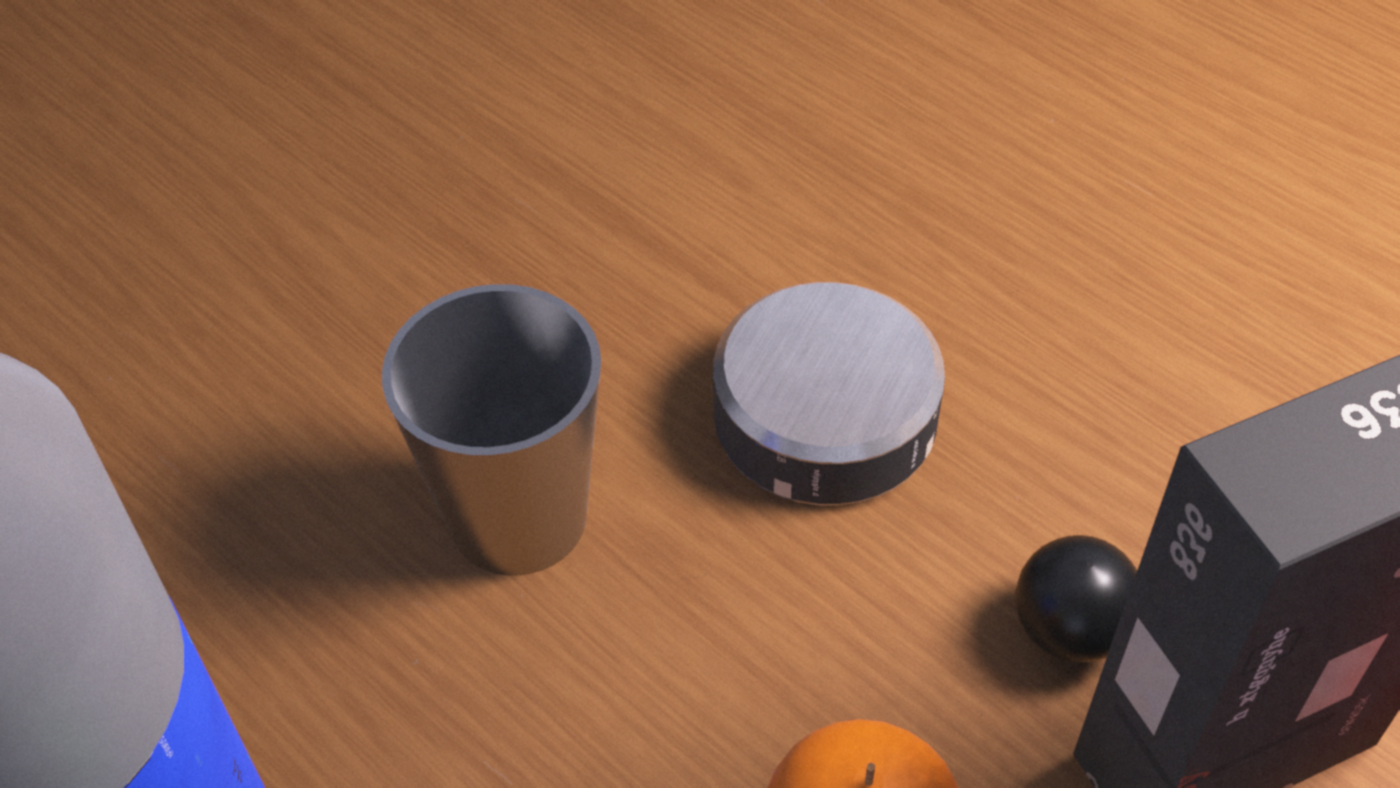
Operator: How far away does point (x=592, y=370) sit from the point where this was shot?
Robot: That's 556 mm.
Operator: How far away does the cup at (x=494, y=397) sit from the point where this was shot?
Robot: That's 613 mm.
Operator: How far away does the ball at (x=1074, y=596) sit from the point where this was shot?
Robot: That's 558 mm.
